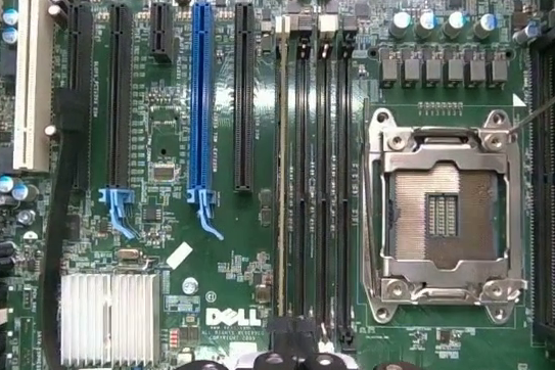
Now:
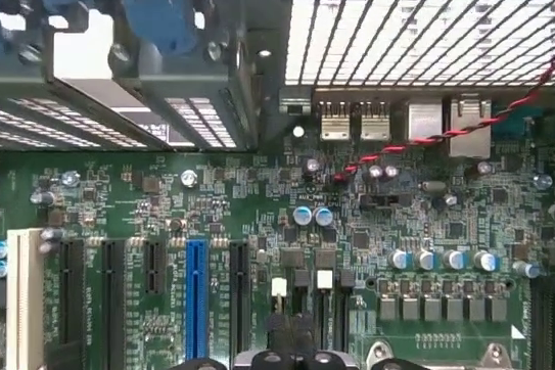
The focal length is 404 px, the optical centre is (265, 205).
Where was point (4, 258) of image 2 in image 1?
[15, 24]
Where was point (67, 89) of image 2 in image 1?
out of view
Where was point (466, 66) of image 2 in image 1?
out of view
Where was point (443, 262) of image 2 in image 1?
[443, 31]
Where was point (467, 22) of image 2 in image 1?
out of view
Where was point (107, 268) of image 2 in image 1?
[115, 29]
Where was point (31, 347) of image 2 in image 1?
[38, 106]
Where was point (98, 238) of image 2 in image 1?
[107, 13]
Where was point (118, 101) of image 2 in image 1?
out of view
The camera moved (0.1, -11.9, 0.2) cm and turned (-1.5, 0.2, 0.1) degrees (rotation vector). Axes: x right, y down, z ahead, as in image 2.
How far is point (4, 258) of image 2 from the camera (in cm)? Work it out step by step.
Same point in image 1: (15, 24)
Lens distortion: small
Corrected for the turn = (15, 24) rotated by (1.5, -0.2, -0.1) degrees = (10, 11)
Shift in y = 11 − 258 = -247 px
Pixels from centre = 11 − 205 = -194 px
Depth = (focal length × move down − pixels from centre × move ahead) ÷ shift = (404 × (-11.9) − (-194) × 0.2) ÷ (-247) = (-4807.6 − (-38.8)) ÷ (-247) = -4768.8 ÷ (-247) = 19.3 cm
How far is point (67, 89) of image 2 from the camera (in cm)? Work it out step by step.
Same point in image 1: out of view, so can't triangulate
Depth by eye ≈ 9.9 cm
